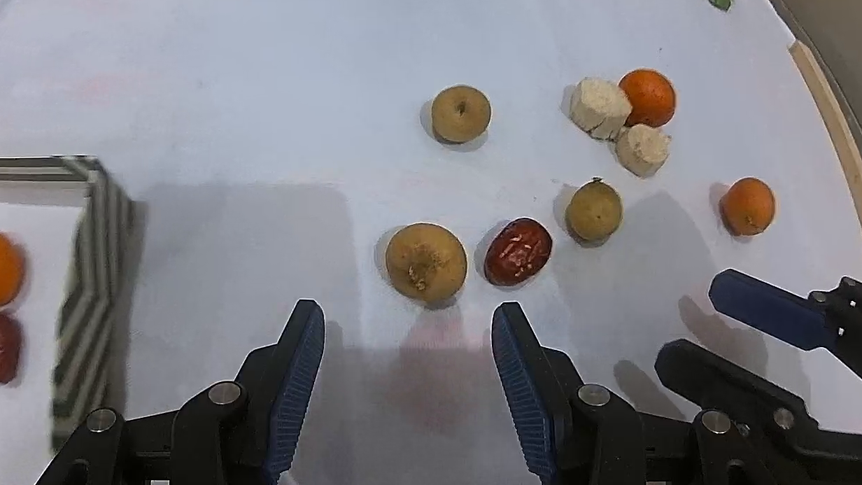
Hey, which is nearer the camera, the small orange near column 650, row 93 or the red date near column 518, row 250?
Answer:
The red date
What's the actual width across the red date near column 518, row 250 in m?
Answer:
0.020 m
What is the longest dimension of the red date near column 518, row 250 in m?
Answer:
0.029 m
